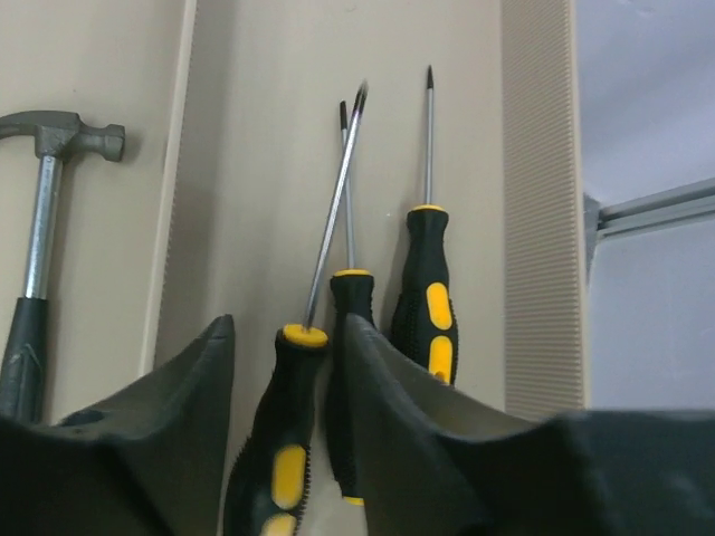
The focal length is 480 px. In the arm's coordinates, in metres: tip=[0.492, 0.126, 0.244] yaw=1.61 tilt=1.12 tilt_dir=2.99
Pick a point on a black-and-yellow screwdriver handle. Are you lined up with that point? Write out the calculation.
Black-and-yellow screwdriver handle: at (268, 480)
Going straight down, the gripper lands at: (279, 327)
Error right in the image ≈ -0.007 m
Error up in the image ≈ -0.046 m
Image right, in the arm's axes = (cos(yaw), sin(yaw)) = (cos(1.61), sin(1.61)) = (-0.039, 0.999)
Image up, in the arm's axes = (-sin(yaw), cos(yaw)) = (-0.999, -0.039)
Move = error right × image right + error up × image up = -0.007 × (-0.039, 0.999) + (-0.046) × (-0.999, -0.039) = (0.046, -0.005) m
New position = tip + move = (0.492, 0.126) + (0.046, -0.005) = (0.538, 0.121) m
Length of the move = √(0.046² + (-0.005)²) = 0.046 m
Lined up (within 0.02 m)? 0.046 ≥ 0.02, so no
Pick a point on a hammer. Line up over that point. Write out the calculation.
Hammer: at (65, 139)
Going straight down, the gripper lands at: (279, 327)
Error right in the image ≈ -0.077 m
Error up in the image ≈ 0.087 m
Image right, in the arm's axes = (cos(yaw), sin(yaw)) = (cos(1.61), sin(1.61)) = (-0.039, 0.999)
Image up, in the arm's axes = (-sin(yaw), cos(yaw)) = (-0.999, -0.039)
Move = error right × image right + error up × image up = -0.077 × (-0.039, 0.999) + 0.087 × (-0.999, -0.039) = (-0.084, -0.080) m
New position = tip + move = (0.492, 0.126) + (-0.084, -0.080) = (0.408, 0.046) m
Length of the move = √((-0.084)² + (-0.080)²) = 0.116 m
Lined up before the move (within 0.02 m)? 0.116 ≥ 0.02, so no
